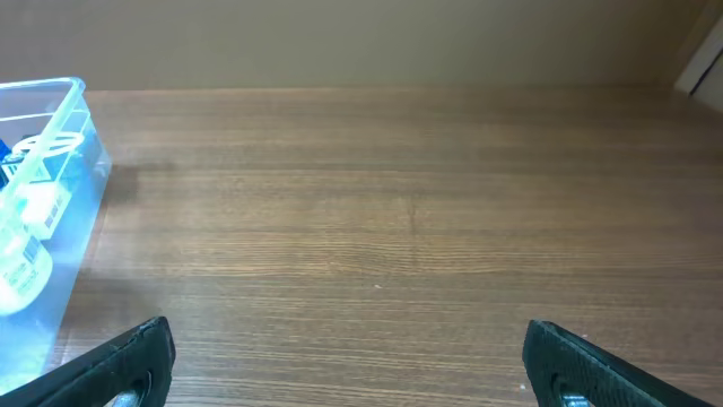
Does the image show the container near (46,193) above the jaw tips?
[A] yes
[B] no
[A]
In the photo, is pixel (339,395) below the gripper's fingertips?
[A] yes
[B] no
[A]
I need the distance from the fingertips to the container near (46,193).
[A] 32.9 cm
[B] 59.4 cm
[A]
